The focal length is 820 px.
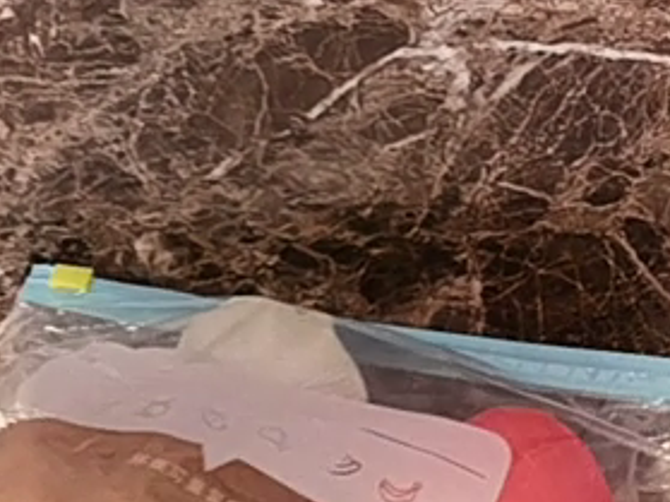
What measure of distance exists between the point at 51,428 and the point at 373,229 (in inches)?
4.95

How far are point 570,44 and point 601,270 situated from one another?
7.9 cm

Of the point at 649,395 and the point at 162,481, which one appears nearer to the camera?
the point at 162,481

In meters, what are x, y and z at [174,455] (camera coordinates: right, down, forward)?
(-0.033, 0.043, 0.166)

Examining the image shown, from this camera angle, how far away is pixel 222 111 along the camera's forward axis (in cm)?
28.3

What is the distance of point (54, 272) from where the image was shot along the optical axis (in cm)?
27.6

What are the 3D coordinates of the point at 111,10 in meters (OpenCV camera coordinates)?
(-0.087, -0.092, 0.302)

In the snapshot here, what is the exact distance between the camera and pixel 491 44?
0.895ft

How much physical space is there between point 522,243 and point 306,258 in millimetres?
69

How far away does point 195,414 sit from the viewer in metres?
0.180

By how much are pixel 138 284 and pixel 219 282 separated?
2.9 cm

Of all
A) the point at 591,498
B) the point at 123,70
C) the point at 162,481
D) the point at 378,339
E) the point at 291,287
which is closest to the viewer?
the point at 162,481

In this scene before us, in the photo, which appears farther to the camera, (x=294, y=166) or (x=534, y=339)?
(x=294, y=166)

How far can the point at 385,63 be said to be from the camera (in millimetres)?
278

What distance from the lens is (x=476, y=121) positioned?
0.267 metres

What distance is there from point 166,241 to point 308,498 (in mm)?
132

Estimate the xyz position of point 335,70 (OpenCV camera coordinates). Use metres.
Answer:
(0.000, -0.062, 0.279)

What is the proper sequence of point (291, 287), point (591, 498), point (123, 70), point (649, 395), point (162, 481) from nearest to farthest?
point (162, 481), point (591, 498), point (649, 395), point (291, 287), point (123, 70)

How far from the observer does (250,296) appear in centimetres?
26.5

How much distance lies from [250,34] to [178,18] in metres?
0.030

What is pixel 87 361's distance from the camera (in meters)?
0.202

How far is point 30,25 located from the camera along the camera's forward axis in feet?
1.008

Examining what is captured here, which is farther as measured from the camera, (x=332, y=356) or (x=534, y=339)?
(x=534, y=339)
